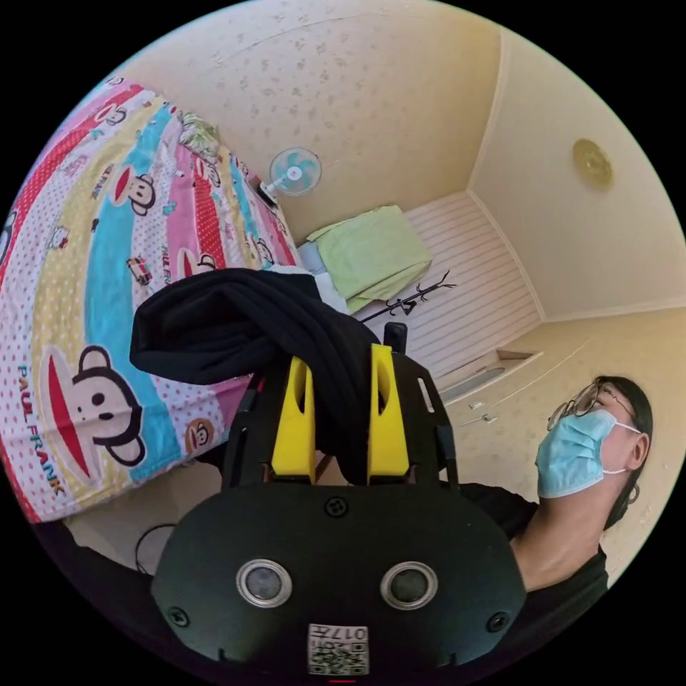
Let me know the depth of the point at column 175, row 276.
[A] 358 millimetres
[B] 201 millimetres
A
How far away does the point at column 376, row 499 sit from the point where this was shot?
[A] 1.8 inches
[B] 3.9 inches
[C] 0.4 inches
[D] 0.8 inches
A
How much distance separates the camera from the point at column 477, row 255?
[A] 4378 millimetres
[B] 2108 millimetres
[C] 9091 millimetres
B
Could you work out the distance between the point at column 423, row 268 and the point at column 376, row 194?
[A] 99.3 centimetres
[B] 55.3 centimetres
A
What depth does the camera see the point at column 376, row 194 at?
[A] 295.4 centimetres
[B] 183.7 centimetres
B
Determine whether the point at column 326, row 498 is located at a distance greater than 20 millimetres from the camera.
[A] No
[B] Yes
B
